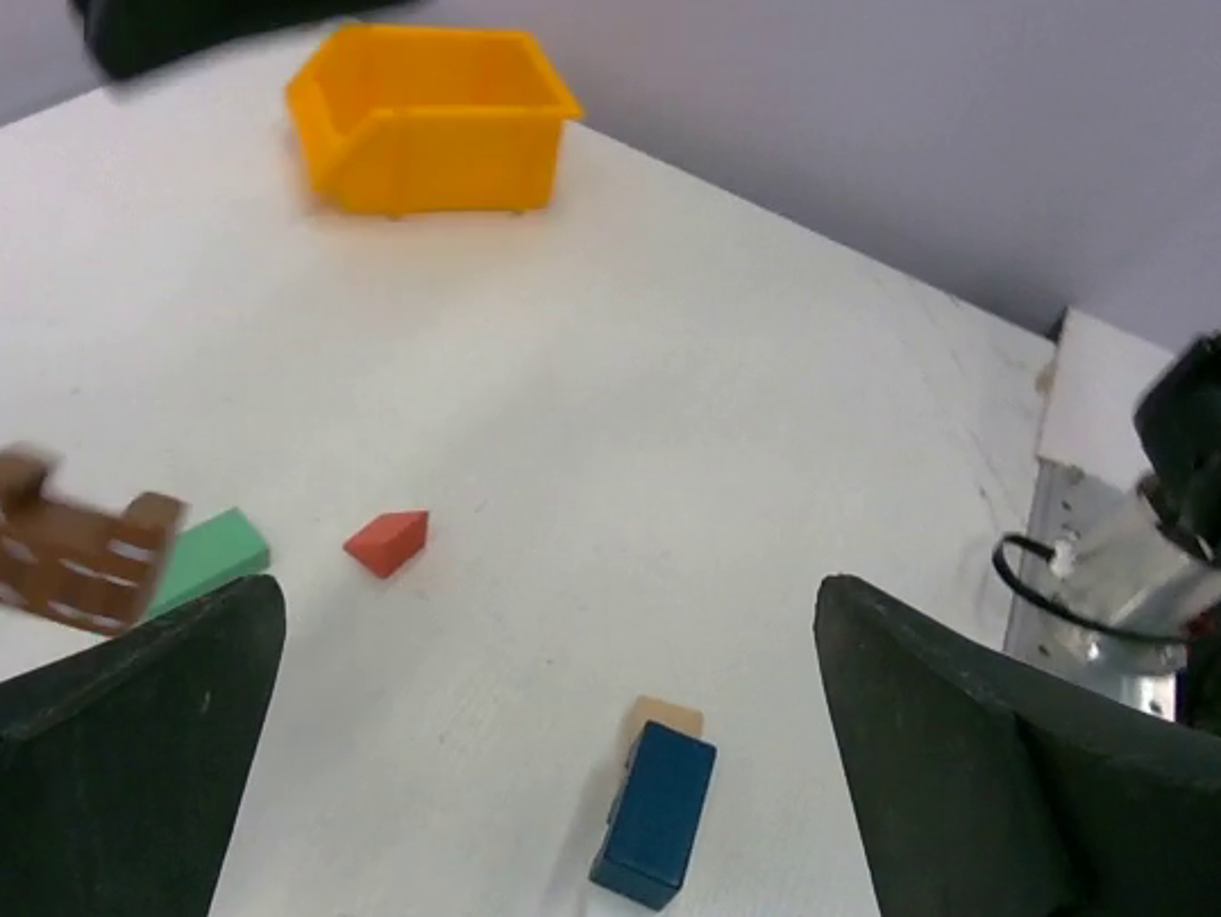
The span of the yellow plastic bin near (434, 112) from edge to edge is 19 cm.
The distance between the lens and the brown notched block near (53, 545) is 22 cm.
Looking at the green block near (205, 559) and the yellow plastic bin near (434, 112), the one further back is the yellow plastic bin.
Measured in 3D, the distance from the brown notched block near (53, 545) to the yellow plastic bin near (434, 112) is 42 cm.
